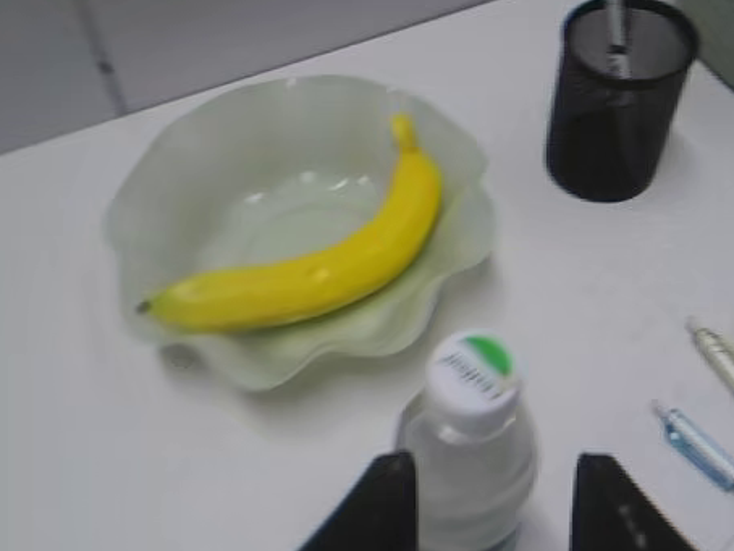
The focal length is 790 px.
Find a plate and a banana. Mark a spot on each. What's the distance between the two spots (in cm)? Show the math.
Plate: at (274, 170), depth ≈ 51.2 cm
Banana: at (317, 283), depth ≈ 43.5 cm
Difference across the image ≈ 8.6 cm
Depth difference = 51.2 − 43.5 = 7.7 cm
Distance = √(difference across the image² + depth difference²) = √(8.6² + 7.7²) = 11.5 cm
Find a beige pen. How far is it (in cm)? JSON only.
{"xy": [712, 344], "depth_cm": 45.0}
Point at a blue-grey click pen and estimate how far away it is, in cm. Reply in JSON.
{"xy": [683, 433], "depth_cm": 41.9}
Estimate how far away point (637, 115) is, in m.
0.462
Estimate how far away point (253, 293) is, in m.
0.423
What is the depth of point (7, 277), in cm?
47.5
